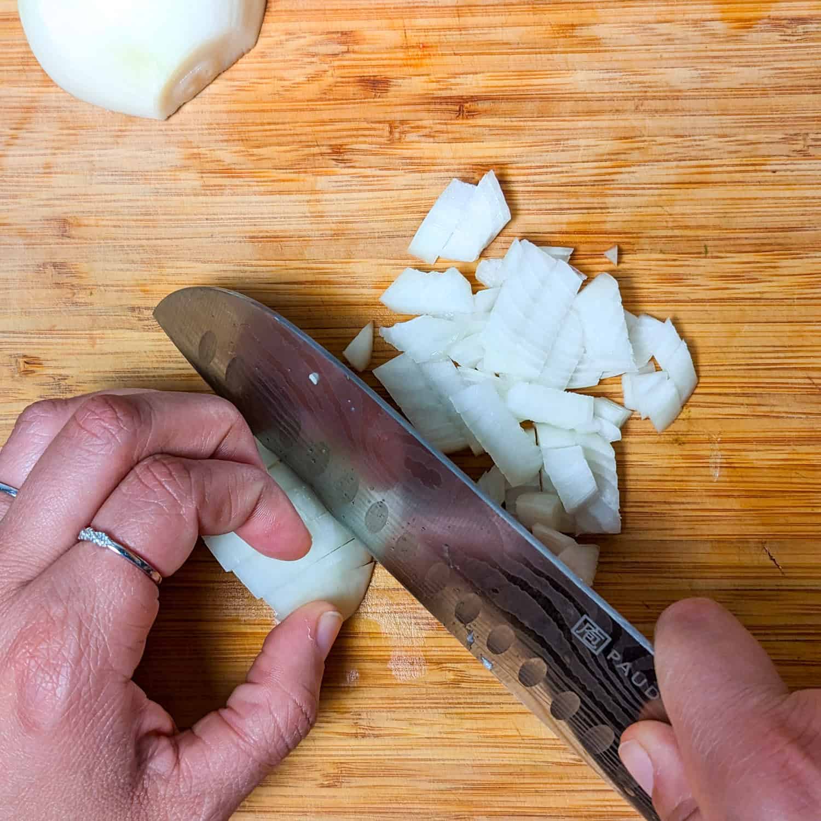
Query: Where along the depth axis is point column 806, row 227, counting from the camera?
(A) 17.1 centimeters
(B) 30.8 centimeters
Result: B
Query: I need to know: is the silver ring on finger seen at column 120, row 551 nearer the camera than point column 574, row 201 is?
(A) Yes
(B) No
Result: A
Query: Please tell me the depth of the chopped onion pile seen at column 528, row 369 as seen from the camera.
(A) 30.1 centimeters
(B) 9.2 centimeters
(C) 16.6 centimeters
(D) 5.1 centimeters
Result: A
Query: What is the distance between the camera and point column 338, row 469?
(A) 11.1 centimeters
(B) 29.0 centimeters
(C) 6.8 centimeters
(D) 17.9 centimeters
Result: B
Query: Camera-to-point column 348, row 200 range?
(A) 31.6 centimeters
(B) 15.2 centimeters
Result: A
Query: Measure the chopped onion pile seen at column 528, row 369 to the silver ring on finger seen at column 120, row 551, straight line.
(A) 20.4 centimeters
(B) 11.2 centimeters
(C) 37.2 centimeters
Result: B
